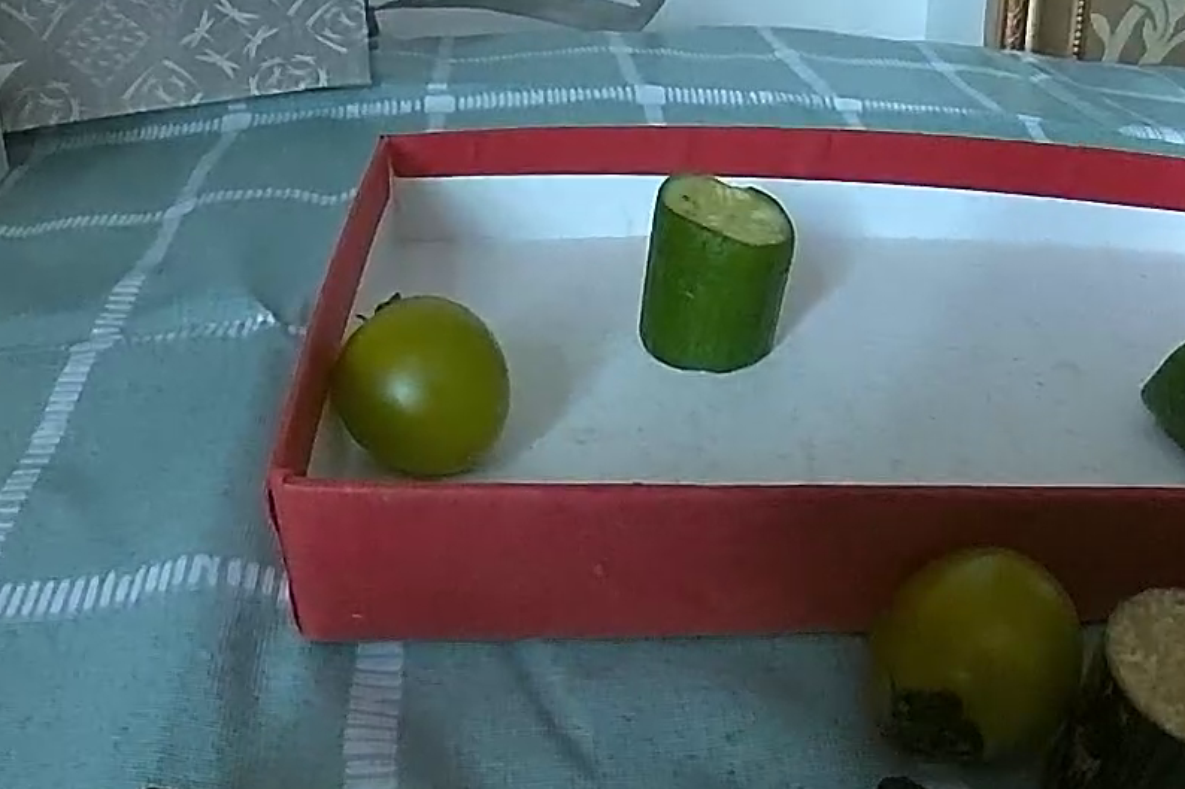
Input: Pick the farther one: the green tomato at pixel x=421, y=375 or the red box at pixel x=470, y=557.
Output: The green tomato
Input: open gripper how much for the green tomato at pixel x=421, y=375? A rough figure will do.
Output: 4 cm
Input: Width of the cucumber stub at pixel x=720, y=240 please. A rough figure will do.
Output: 3 cm
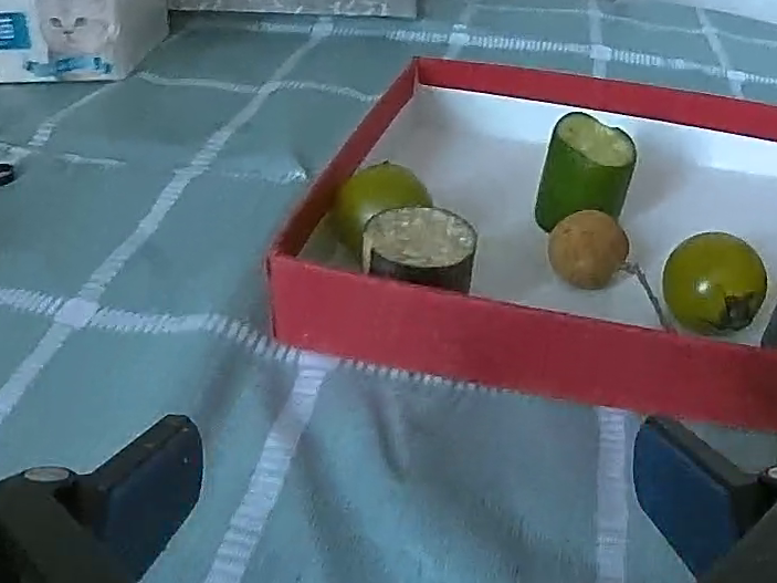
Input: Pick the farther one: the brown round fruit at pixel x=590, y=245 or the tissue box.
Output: The tissue box
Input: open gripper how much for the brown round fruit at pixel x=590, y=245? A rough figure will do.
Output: 3 cm
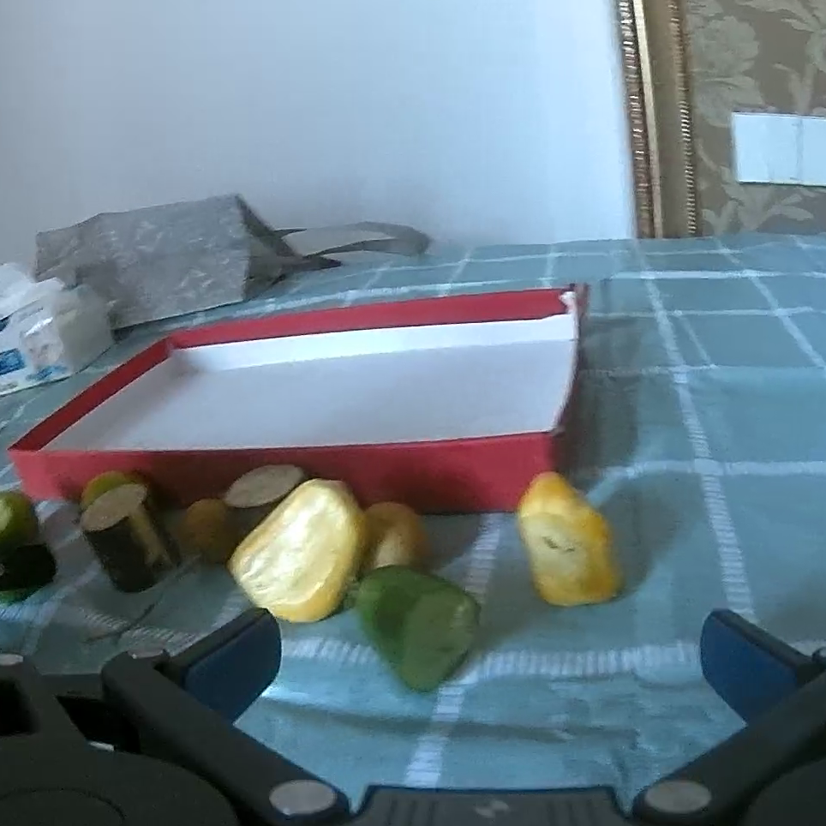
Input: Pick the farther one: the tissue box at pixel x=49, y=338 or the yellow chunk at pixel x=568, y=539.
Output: The tissue box
